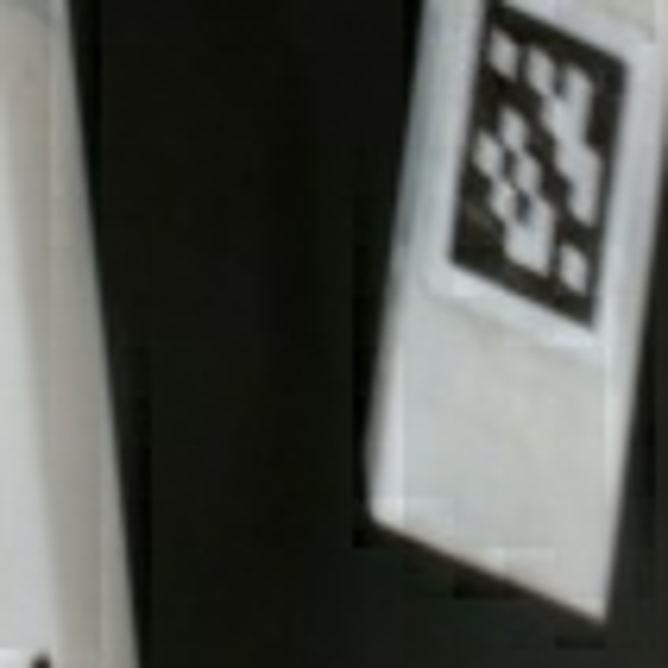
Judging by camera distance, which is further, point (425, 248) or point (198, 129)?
point (198, 129)

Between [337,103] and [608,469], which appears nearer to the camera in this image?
[608,469]

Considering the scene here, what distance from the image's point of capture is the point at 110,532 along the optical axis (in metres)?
0.154

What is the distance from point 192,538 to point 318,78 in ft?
0.148

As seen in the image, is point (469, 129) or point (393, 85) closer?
point (469, 129)

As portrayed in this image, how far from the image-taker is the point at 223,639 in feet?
0.521

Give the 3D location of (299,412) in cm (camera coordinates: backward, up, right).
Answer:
(-15.7, -0.7, -0.5)

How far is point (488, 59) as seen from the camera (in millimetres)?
124

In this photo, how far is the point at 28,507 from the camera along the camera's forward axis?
131 mm

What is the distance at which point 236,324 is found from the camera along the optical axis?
157 mm

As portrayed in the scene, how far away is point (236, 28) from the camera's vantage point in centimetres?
15.6

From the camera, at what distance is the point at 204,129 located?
15.7 cm

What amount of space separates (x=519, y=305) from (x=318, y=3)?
0.160 ft

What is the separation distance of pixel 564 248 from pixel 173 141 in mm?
65

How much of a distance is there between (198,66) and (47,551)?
1.93 inches

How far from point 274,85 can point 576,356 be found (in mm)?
56

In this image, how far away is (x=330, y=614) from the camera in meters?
0.158

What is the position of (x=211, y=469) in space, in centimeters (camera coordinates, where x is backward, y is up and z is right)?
(-15.8, -1.2, -1.9)

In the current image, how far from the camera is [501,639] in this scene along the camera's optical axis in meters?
0.156

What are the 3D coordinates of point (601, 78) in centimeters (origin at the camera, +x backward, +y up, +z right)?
(-12.3, 1.8, 3.4)
